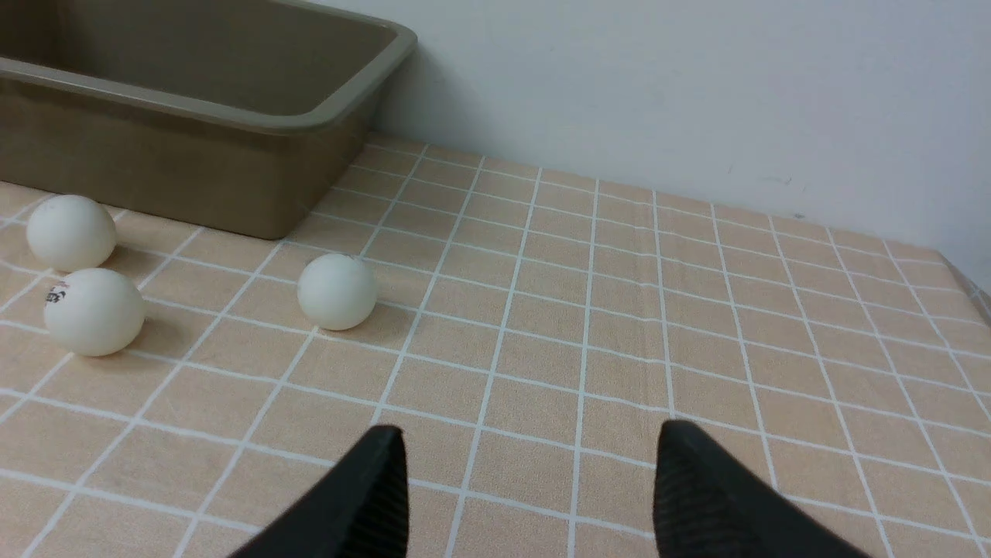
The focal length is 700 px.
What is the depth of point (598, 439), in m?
0.340
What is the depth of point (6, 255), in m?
0.374
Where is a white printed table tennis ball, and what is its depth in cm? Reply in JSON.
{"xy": [94, 303], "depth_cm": 30.6}
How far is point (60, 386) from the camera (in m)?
0.309
